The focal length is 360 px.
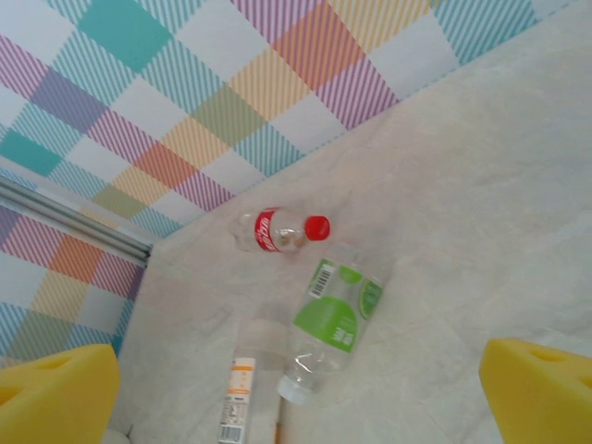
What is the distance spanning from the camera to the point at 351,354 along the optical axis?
0.354 metres

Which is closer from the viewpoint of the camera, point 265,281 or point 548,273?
point 548,273

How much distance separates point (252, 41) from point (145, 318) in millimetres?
531

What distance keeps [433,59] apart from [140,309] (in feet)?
2.217

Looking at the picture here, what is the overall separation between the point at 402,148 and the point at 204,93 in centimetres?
29.3

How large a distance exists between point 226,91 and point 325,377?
15.82 inches

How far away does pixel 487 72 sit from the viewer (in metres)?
0.418

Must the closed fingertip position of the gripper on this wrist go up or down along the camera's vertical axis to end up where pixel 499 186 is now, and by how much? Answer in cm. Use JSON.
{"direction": "up", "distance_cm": 7.0}

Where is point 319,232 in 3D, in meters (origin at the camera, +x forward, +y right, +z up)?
(0.432, 0.033, -0.011)

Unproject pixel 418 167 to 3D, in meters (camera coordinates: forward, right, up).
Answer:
(0.421, 0.147, 0.064)

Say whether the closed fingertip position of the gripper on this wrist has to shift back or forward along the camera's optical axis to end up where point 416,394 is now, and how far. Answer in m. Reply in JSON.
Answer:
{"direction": "forward", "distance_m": 0.211}

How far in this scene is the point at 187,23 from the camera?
1.468 feet

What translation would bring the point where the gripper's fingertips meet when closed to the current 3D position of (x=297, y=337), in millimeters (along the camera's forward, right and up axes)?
(256, 4, -74)

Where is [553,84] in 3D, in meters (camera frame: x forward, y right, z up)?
(0.355, 0.259, 0.137)

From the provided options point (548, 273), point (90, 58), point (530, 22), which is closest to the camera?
point (548, 273)

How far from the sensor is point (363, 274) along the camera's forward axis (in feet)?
1.138

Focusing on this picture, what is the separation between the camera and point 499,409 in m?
0.086

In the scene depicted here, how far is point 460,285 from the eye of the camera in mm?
324

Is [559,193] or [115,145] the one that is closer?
[559,193]

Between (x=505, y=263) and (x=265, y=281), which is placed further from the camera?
(x=265, y=281)

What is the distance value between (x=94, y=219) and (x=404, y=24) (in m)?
0.729

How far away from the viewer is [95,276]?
80.5 centimetres

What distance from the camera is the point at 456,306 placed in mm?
317

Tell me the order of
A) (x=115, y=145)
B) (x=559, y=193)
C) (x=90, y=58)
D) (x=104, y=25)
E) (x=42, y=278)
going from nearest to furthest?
(x=559, y=193)
(x=104, y=25)
(x=90, y=58)
(x=115, y=145)
(x=42, y=278)

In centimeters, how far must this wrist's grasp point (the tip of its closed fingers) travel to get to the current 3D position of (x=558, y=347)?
25.5

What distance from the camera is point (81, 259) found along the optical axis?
0.795m

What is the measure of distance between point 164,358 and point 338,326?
376mm
